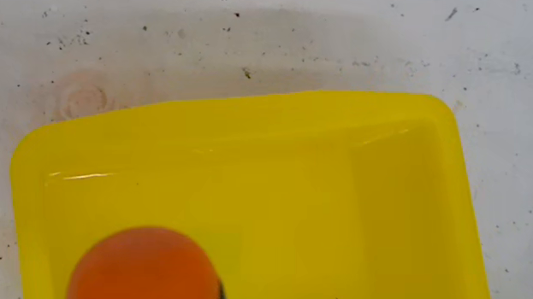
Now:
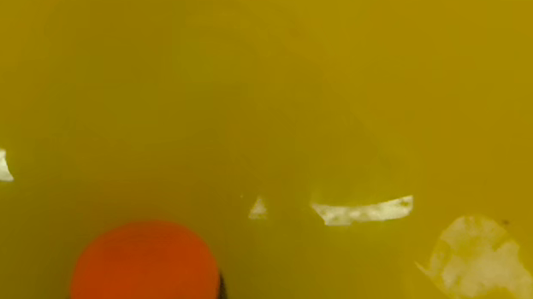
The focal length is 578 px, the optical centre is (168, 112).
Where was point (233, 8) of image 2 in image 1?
[238, 226]
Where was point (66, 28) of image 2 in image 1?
[187, 231]
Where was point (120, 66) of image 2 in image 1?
[203, 243]
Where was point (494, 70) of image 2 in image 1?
[321, 247]
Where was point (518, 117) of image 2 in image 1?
[331, 263]
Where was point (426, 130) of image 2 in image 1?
[302, 267]
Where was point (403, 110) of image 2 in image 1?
[293, 260]
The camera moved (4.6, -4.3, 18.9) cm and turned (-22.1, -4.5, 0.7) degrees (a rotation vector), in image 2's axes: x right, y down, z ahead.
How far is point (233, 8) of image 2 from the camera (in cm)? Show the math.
Same point in image 1: (238, 226)
Lens distortion: small, but non-square pixels can throw off triangulation
Depth ≈ 8.7 cm
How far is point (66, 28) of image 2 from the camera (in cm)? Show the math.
Same point in image 1: (187, 231)
Lens distortion: small, but non-square pixels can throw off triangulation
Depth ≈ 8.5 cm
